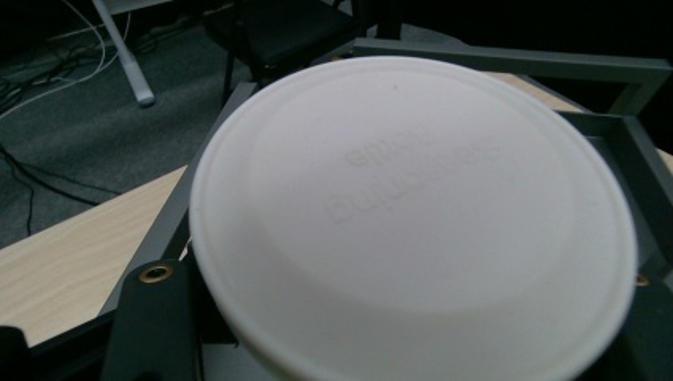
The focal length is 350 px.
### What is the Euclidean distance between the point at (216, 70) and the point at (165, 116) in m?
The distance is about 0.48m.

### Report the depth value at the point at (27, 194). Report lengths in m.
Estimated at 1.48m.

### Less than 1m between the lens and the point at (96, 175)?
no

### what is distance of the point at (123, 108) to the camera
Report lengths in m.
The point at (123, 108) sits about 1.87m away.

